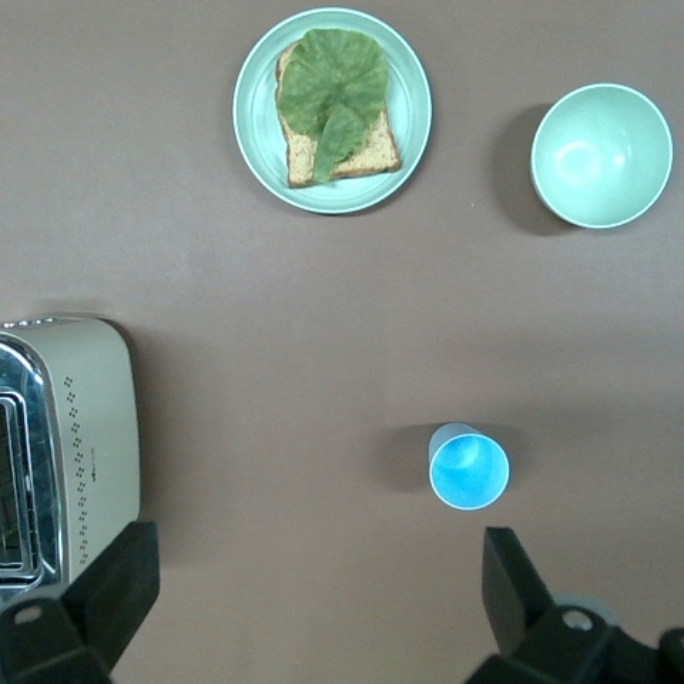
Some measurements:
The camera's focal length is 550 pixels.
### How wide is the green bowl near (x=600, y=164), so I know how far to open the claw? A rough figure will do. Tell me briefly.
Around 0.13 m, I'd say.

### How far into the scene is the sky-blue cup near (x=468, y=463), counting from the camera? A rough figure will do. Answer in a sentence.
That's 0.59 m.

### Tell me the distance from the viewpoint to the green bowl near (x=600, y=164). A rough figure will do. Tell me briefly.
Close to 0.56 m.

